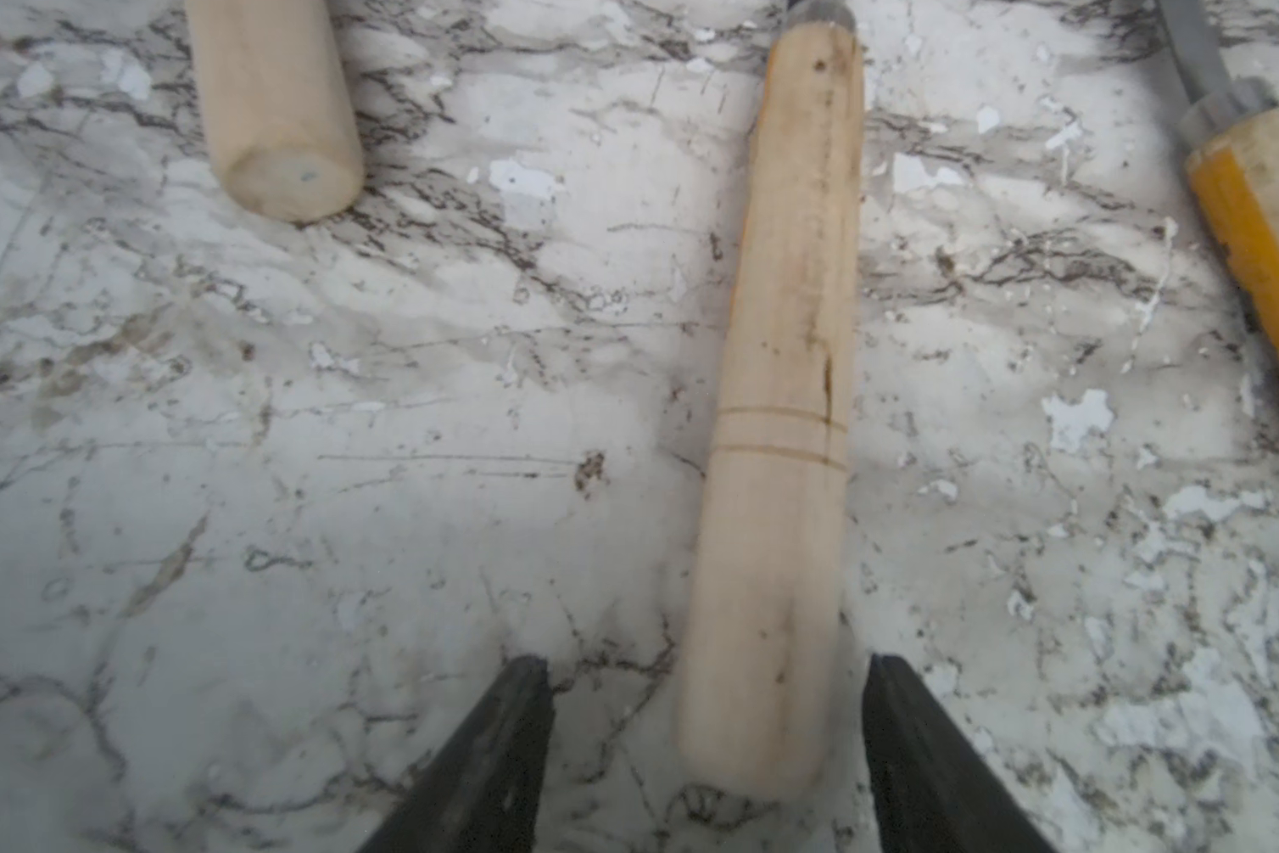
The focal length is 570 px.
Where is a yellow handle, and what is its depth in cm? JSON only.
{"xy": [765, 603], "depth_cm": 8.9}
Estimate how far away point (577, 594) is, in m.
0.103
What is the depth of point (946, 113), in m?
0.137
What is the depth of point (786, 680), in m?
0.086
